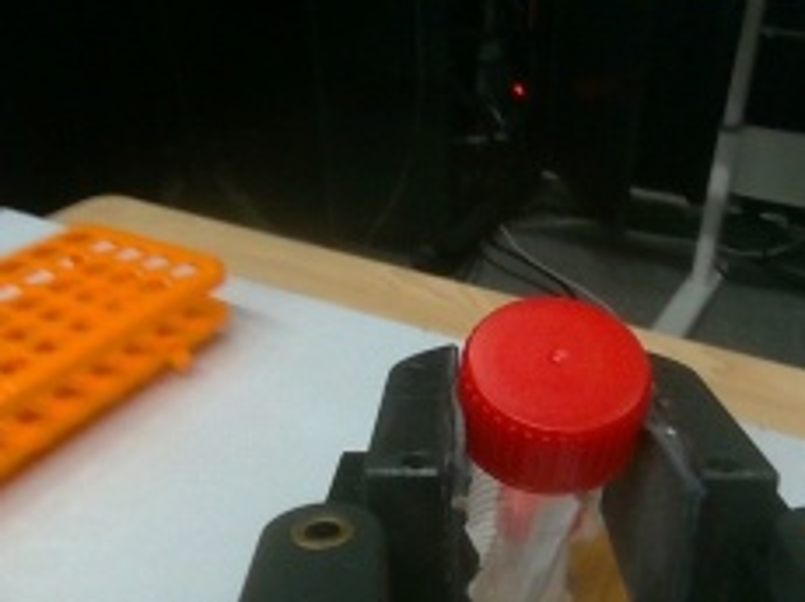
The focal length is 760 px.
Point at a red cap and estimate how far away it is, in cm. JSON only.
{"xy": [558, 376], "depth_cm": 8.7}
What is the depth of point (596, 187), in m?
1.79
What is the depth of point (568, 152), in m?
1.97
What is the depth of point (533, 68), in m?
2.04
